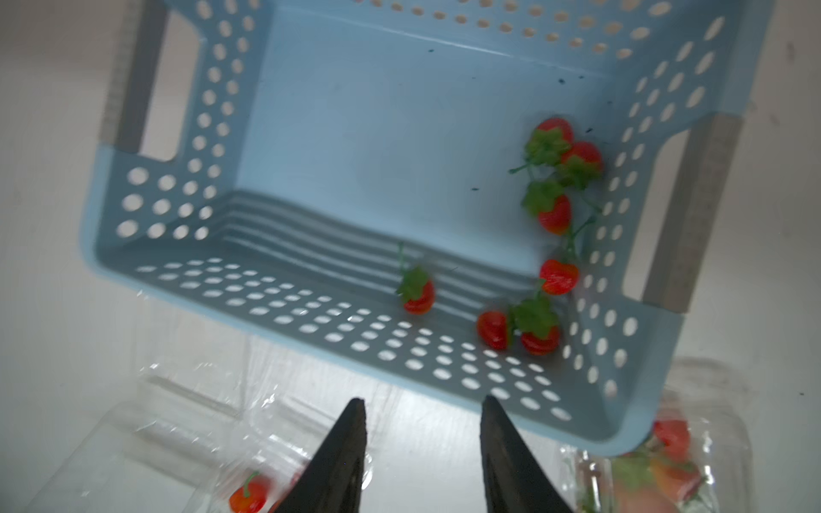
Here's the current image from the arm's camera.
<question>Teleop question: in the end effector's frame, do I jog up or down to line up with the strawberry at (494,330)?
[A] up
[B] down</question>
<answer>[B] down</answer>
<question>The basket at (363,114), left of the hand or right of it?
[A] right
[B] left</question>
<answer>[B] left</answer>
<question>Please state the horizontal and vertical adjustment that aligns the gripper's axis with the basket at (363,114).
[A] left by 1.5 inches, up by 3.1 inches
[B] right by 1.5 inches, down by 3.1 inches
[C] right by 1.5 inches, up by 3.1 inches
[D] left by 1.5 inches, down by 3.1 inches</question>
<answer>[A] left by 1.5 inches, up by 3.1 inches</answer>
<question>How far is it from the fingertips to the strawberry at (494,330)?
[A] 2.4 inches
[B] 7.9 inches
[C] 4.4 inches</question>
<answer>[C] 4.4 inches</answer>
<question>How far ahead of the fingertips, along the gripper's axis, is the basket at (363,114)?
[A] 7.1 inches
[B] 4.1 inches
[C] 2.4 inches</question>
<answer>[A] 7.1 inches</answer>
